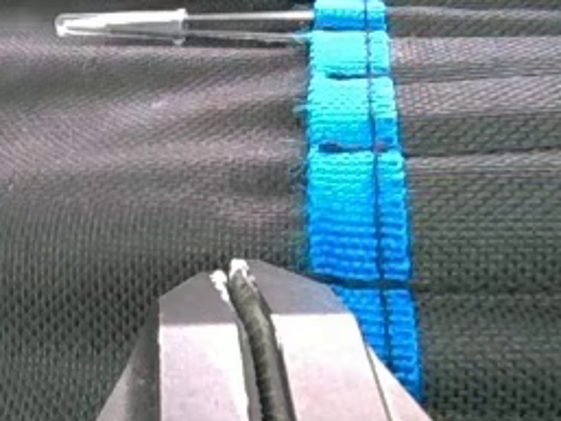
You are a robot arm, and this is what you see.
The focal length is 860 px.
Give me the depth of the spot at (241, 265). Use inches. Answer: 3.8
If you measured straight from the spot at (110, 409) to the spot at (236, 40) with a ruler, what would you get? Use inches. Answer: 3.9
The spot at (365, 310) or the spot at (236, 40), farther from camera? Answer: spot at (236, 40)
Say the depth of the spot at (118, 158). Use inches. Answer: 5.2
